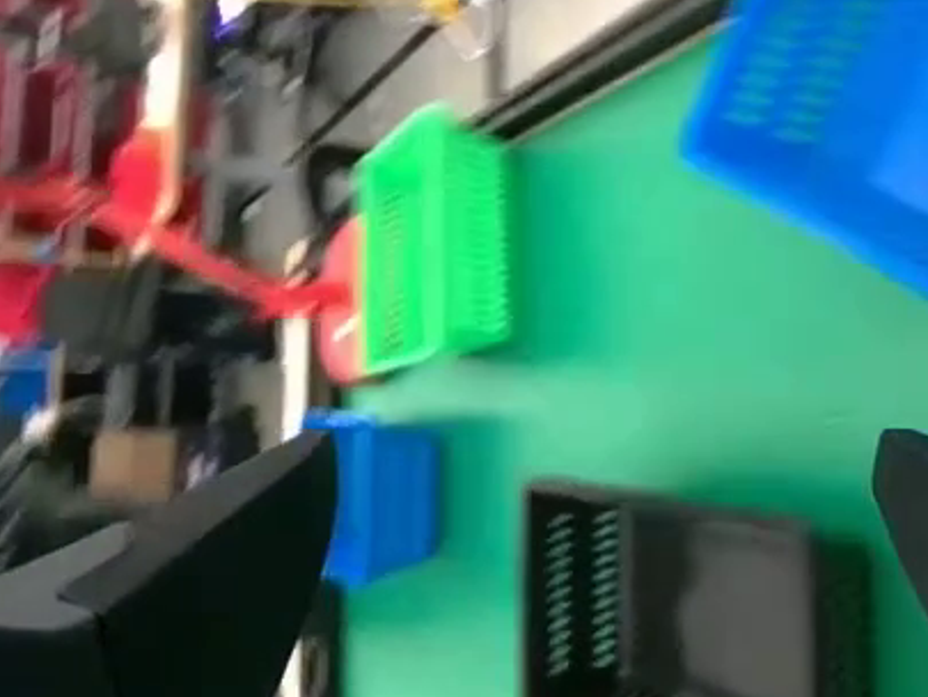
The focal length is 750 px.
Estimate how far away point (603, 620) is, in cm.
35.6
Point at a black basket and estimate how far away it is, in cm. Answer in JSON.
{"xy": [693, 611], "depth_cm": 32.8}
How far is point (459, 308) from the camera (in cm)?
43.5
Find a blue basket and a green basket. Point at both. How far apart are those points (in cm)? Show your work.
Blue basket: at (386, 523), depth ≈ 50.4 cm
Green basket: at (431, 175), depth ≈ 43.8 cm
Gap across the image ≈ 22.6 cm
Depth gap = 50.4 - 43.8 = 6.6 cm
Total distance = √(gap across the image² + depth gap²) = √(22.6² + 6.6²) = 23.5 cm
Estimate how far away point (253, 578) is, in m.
0.08
